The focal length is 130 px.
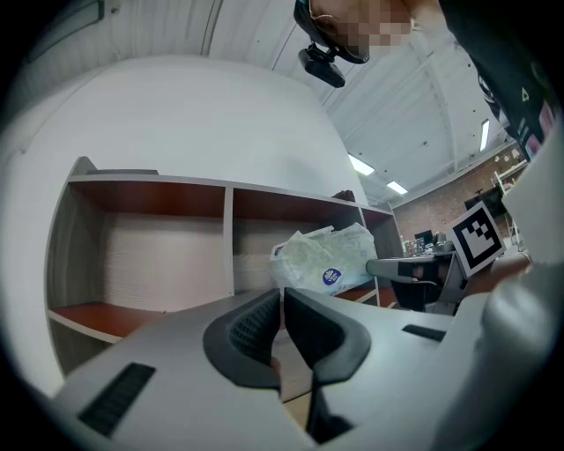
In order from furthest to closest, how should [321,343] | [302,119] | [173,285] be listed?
[302,119] → [173,285] → [321,343]

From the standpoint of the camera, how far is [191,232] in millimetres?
253

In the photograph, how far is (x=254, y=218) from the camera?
32.7 cm

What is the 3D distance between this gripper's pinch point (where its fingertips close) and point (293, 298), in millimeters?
20

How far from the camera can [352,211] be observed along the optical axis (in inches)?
12.81

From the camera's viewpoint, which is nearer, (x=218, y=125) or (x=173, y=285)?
(x=173, y=285)

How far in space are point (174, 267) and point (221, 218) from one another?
14.4cm

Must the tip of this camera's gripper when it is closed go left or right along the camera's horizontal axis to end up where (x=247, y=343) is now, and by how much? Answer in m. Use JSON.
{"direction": "left", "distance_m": 0.029}

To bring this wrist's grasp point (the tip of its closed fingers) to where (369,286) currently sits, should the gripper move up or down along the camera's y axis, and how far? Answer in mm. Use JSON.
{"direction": "down", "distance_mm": 92}

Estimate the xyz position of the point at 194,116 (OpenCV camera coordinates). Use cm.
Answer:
(-32.1, -39.5, 35.3)

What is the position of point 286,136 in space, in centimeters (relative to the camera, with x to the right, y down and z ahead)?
(1.9, -37.8, 50.6)

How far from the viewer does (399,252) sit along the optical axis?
401mm

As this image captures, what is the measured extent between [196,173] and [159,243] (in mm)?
196

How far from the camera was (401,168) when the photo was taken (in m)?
2.200

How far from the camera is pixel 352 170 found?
65.2 cm

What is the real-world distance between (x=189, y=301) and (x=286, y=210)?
281 mm

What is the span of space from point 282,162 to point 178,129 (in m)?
0.378

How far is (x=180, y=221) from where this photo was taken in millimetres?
248

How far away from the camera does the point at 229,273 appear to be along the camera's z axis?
0.526 feet

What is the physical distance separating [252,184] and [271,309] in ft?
0.589

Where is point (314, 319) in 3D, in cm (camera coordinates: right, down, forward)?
(1.9, 5.7, 6.9)

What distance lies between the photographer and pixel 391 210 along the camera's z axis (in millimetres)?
441

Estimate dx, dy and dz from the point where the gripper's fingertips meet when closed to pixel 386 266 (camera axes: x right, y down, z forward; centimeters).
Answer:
(14.4, 0.8, 5.1)

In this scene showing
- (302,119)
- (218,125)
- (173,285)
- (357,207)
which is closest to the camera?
(173,285)

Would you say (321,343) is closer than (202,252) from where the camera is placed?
Yes

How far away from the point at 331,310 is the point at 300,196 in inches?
7.94
